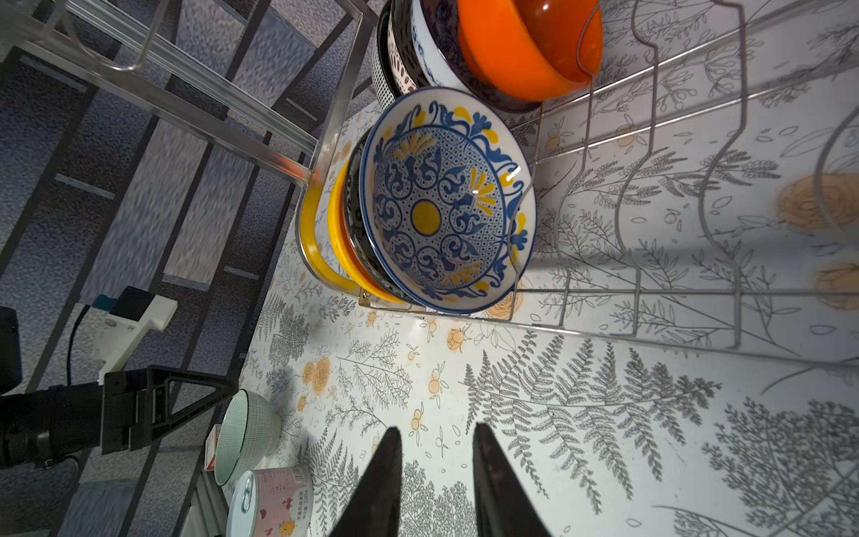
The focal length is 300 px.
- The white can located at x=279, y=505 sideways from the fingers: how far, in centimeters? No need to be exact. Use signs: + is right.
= -17
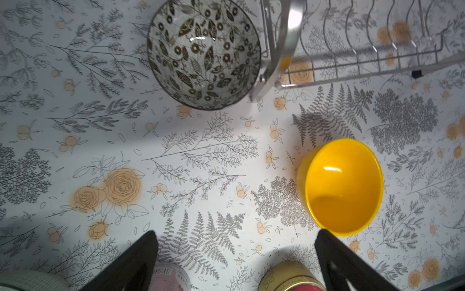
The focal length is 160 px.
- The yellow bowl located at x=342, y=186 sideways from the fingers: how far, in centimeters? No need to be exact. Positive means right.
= +16
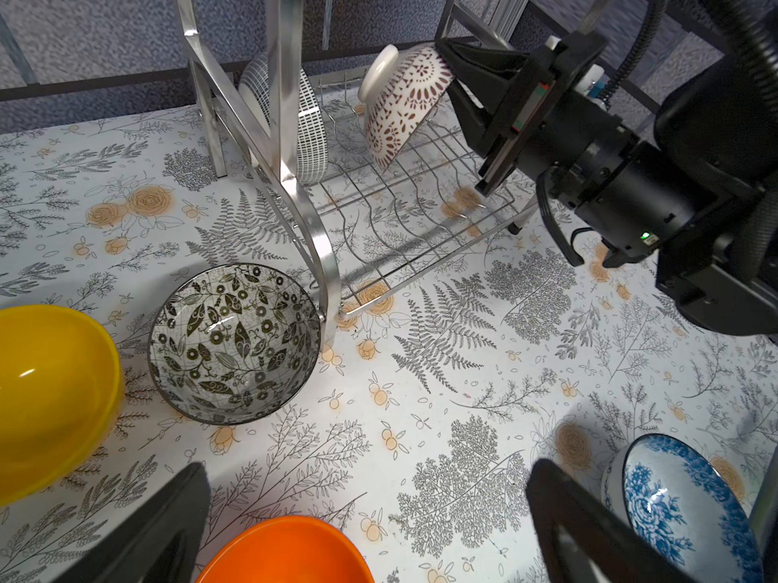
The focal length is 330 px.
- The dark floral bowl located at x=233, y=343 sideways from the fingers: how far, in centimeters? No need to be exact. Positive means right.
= -11
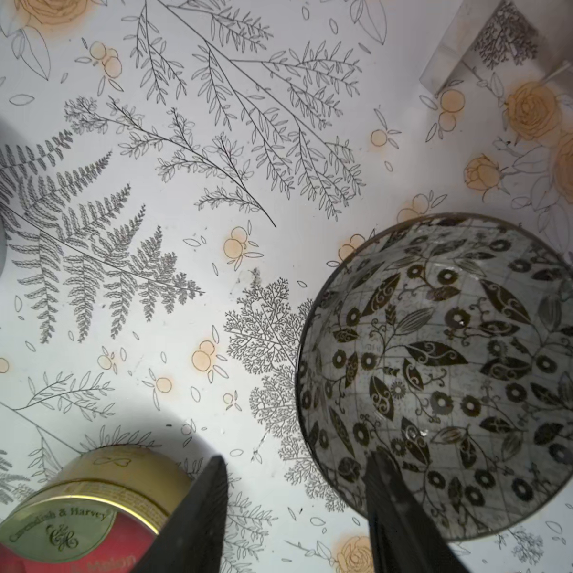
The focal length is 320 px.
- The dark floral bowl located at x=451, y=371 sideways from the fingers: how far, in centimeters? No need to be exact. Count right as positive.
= +8
